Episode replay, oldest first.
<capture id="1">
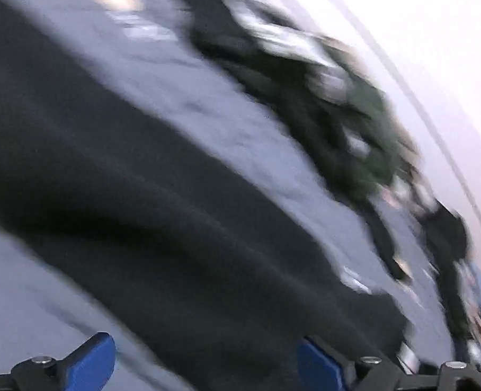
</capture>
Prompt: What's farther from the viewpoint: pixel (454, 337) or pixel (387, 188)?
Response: Pixel (454, 337).

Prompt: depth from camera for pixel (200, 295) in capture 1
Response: About 7.2 inches.

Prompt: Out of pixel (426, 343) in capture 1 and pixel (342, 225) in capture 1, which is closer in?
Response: Pixel (342, 225) in capture 1.

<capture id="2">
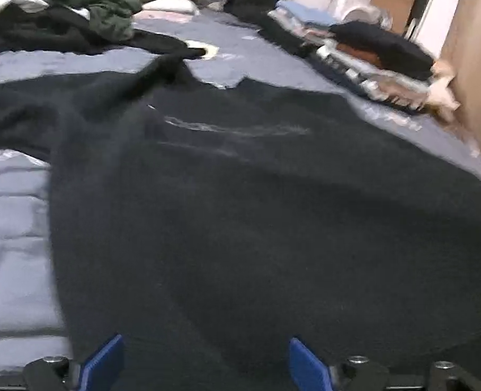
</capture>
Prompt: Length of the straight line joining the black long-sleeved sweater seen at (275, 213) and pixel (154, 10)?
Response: About 52.7 inches.

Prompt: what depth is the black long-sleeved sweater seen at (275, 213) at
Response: About 13.9 inches.

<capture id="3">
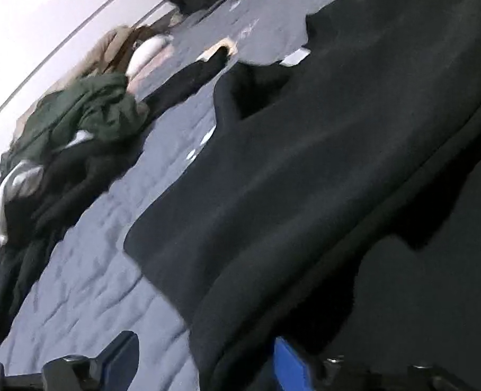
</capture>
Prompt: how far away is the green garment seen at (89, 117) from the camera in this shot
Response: About 24.0 inches.

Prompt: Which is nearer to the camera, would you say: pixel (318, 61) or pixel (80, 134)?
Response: Pixel (318, 61).

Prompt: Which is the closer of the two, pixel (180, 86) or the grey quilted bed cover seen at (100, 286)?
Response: The grey quilted bed cover seen at (100, 286).

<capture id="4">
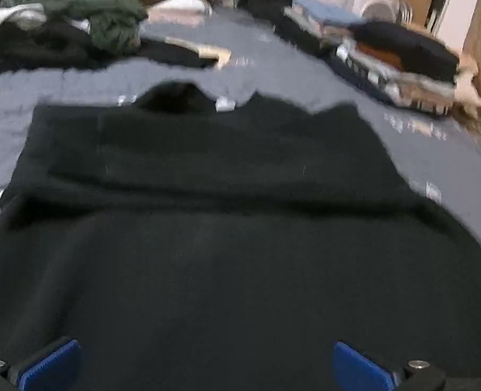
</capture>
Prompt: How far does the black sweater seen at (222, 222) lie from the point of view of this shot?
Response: About 14.5 inches.

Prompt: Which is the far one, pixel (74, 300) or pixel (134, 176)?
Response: Pixel (134, 176).

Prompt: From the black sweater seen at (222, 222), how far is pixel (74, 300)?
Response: About 6.2 inches.

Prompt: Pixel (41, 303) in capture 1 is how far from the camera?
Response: About 5.4 inches.

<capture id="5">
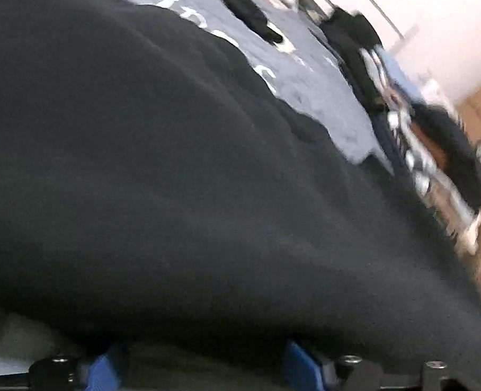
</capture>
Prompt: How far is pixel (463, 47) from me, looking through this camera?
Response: About 68.5 inches.

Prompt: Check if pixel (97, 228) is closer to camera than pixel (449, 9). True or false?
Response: True.

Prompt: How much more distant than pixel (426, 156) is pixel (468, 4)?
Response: About 29.8 inches.

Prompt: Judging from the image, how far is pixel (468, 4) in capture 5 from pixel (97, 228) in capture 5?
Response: About 85.7 inches.

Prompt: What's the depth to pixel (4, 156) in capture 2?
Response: About 13.7 inches.

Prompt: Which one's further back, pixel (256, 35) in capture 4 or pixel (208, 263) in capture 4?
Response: Pixel (256, 35) in capture 4.

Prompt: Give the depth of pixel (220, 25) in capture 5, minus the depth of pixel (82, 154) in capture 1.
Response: 14.6 inches.

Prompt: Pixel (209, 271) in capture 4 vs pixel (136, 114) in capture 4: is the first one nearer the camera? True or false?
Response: True.

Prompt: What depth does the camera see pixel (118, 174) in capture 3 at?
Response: About 23.5 inches.

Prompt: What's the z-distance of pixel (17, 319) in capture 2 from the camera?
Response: About 8.3 inches.

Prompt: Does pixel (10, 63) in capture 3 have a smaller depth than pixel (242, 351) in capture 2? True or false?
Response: False.

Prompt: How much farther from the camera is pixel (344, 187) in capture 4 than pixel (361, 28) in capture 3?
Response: 3.7 inches.

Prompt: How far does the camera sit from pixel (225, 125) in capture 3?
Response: About 13.0 inches.

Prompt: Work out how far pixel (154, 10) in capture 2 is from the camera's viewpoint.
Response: About 55.3 inches.

